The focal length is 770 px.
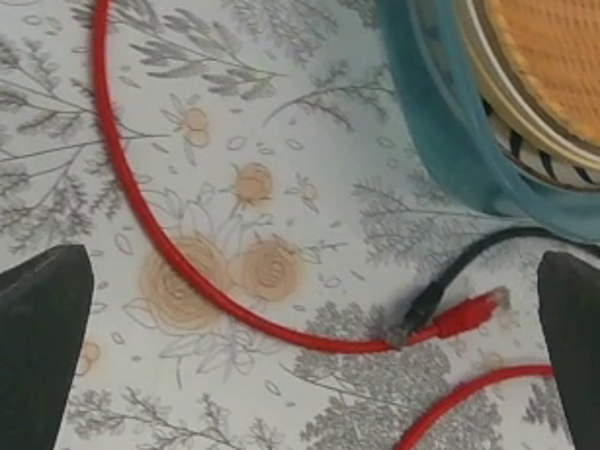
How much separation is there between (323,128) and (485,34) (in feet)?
0.307

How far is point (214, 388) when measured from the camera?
0.322m

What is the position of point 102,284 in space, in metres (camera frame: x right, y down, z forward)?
(-0.077, 0.023, 0.305)

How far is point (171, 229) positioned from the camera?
0.324 metres

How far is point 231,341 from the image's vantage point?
1.083 feet

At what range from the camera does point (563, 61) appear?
1.313ft

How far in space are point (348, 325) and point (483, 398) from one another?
91mm

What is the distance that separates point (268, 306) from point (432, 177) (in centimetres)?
10.9

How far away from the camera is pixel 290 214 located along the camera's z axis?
0.356 m

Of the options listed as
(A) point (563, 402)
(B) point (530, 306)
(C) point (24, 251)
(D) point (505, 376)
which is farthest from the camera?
(B) point (530, 306)

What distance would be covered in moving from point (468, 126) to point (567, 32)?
0.430 ft

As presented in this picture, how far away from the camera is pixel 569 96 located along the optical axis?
39.5 centimetres

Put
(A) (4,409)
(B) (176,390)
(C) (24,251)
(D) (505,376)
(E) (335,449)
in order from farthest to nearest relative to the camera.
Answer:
(D) (505,376)
(E) (335,449)
(B) (176,390)
(C) (24,251)
(A) (4,409)

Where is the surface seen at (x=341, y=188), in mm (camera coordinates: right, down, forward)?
(20, -18, 374)

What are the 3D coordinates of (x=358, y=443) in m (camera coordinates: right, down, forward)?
(0.027, 0.099, 0.355)

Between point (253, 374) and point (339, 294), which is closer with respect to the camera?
point (253, 374)

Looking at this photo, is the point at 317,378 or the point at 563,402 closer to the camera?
the point at 563,402

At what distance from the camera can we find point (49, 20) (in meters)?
0.311

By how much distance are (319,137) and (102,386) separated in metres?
0.153

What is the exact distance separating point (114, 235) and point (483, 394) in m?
0.209

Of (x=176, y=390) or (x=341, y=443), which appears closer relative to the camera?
(x=176, y=390)

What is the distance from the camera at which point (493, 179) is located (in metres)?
0.344

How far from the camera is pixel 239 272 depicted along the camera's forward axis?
1.107 feet
